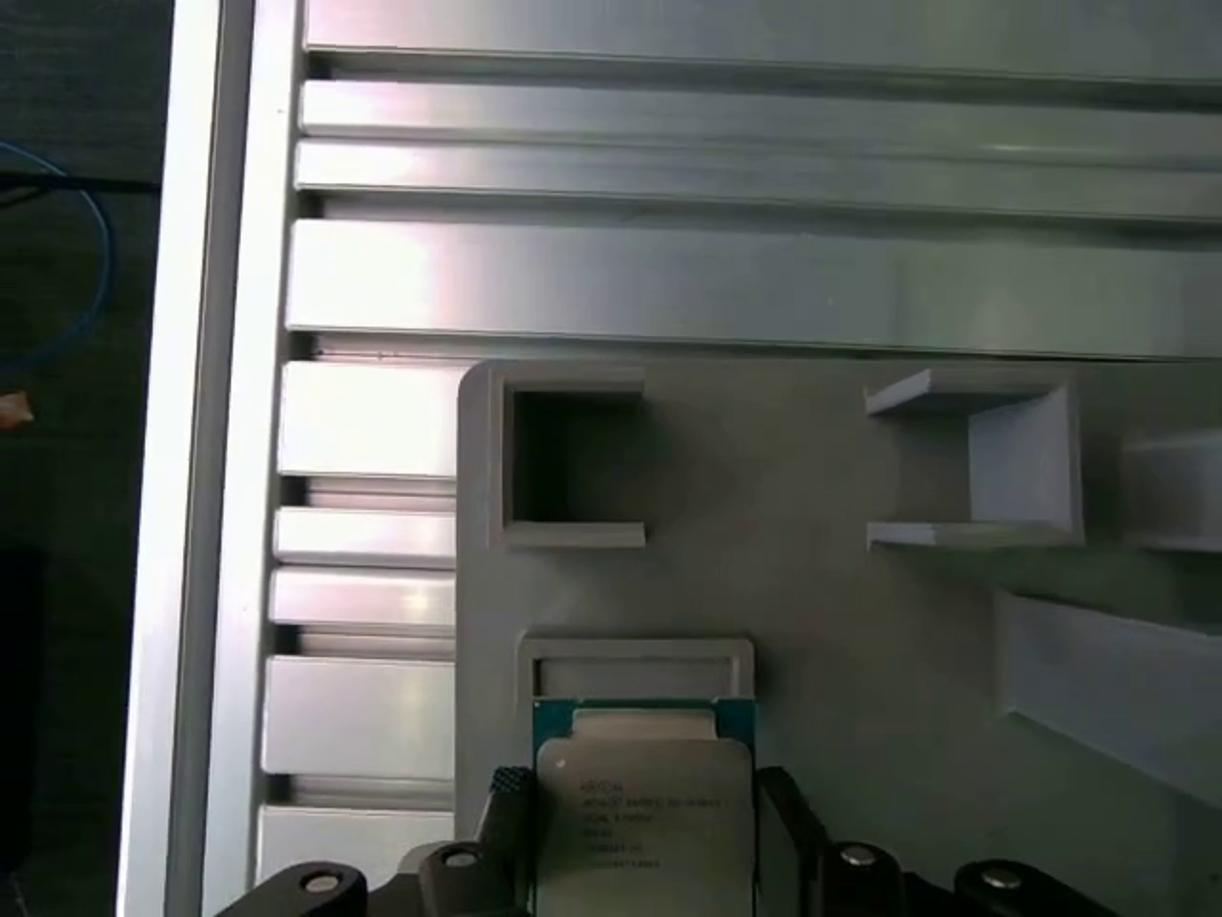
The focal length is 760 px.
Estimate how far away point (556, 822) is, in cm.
13.9
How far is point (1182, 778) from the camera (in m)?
0.137
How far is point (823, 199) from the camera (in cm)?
20.9
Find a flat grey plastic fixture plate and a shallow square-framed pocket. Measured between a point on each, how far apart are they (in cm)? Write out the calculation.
Flat grey plastic fixture plate: pixel (821, 633), depth ~ 19.6 cm
Shallow square-framed pocket: pixel (634, 669), depth ~ 18.4 cm
Difference in the image plane ~ 4.9 cm
Depth difference = 19.6 - 18.4 = 1.2 cm
Total distance = sqrt(difference in the image plane**2 + depth difference**2) = sqrt(4.9**2 + 1.2**2) = 5.0 cm
